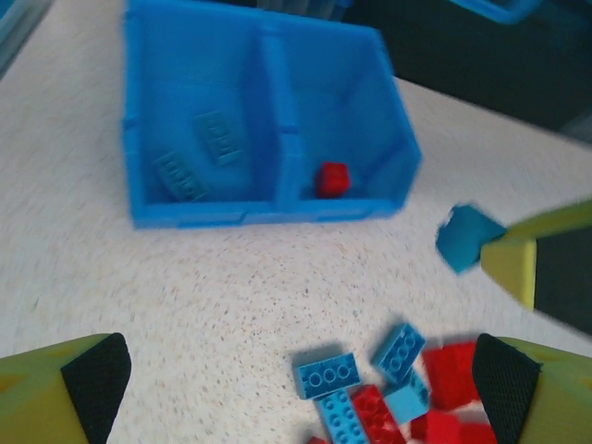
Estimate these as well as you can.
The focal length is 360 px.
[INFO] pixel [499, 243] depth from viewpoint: 18.8 cm
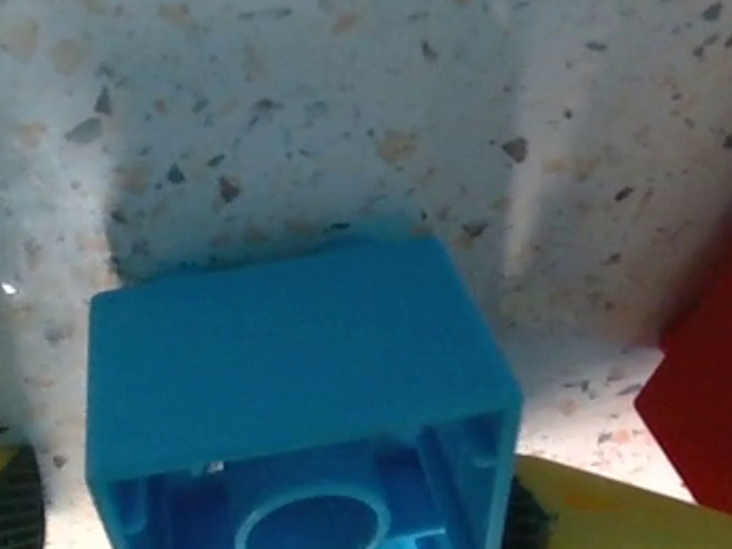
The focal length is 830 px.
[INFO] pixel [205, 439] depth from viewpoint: 5.9 cm
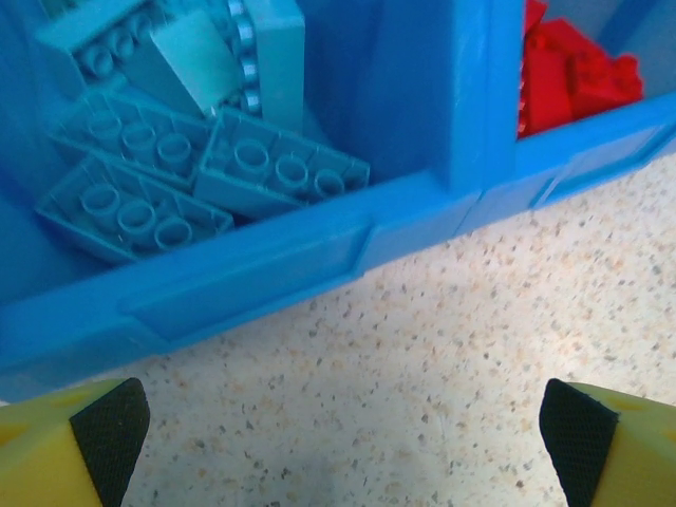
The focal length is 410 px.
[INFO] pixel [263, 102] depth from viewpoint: 17.7 cm
